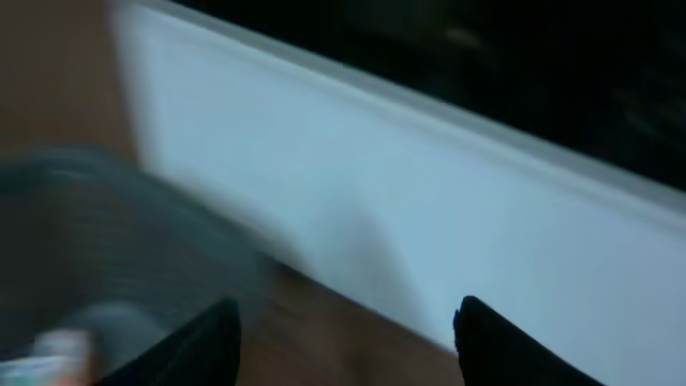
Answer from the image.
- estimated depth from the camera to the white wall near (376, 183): 0.477 m
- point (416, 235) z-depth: 0.491 m
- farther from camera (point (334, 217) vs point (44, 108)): point (44, 108)
